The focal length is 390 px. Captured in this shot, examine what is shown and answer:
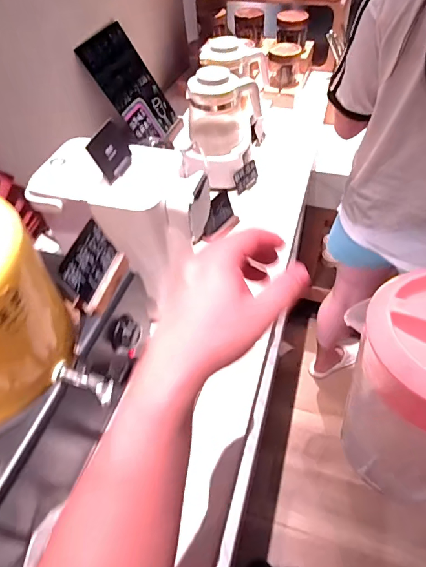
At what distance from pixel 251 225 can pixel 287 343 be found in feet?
2.94

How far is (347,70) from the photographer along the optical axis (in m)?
0.75

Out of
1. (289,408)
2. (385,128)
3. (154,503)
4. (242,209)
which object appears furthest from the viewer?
(289,408)

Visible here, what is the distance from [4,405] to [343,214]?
2.896ft

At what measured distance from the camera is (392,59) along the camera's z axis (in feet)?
2.20

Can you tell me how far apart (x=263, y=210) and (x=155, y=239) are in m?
0.44

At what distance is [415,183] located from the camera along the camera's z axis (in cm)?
80.0

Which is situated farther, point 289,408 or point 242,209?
point 289,408

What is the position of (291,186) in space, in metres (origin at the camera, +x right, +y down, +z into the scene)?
(0.208, -0.255, 1.016)

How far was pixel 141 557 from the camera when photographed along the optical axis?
0.847ft

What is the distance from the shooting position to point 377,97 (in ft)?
2.42

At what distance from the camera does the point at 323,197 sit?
1274mm

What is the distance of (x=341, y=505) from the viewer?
138.3cm

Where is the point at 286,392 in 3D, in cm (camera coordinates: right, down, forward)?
(30.1, 44.3, 159.9)

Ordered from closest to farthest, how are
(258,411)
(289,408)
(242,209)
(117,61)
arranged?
(242,209) < (117,61) < (258,411) < (289,408)

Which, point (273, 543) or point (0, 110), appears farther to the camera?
point (273, 543)

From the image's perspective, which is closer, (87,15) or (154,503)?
(154,503)

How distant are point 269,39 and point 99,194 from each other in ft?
4.04

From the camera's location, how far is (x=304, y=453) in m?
1.47

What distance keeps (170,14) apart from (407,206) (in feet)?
3.86

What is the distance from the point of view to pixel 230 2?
1.44m

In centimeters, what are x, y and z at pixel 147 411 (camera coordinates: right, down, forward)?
(-4.4, 8.4, 26.1)

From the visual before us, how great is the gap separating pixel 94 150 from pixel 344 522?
143.3 centimetres
